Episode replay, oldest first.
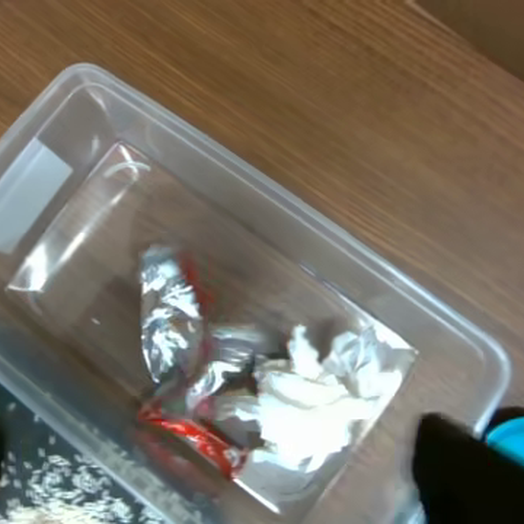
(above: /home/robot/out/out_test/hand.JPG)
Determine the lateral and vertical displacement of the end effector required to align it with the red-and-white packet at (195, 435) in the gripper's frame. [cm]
left by 1.0 centimeters; down by 18.9 centimeters
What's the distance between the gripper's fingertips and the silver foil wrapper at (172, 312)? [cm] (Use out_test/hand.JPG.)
around 24.3 centimeters
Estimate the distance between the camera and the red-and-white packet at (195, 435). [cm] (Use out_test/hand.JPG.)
around 34.1 centimeters
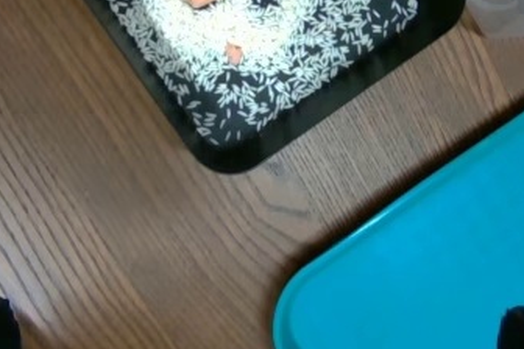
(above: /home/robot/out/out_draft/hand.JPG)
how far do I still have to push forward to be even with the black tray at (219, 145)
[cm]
around 21.4 centimeters
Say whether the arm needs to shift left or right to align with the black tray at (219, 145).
left
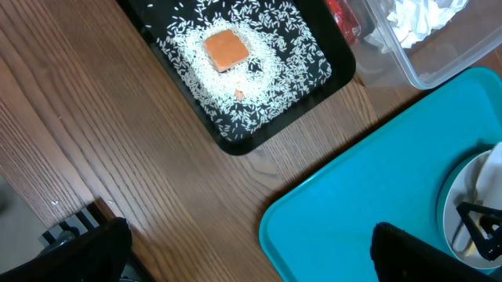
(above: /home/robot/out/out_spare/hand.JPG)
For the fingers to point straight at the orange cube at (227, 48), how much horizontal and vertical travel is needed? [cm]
left by 2.7 centimeters; up by 4.2 centimeters
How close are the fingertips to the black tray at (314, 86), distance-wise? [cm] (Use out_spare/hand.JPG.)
around 26.8 centimeters
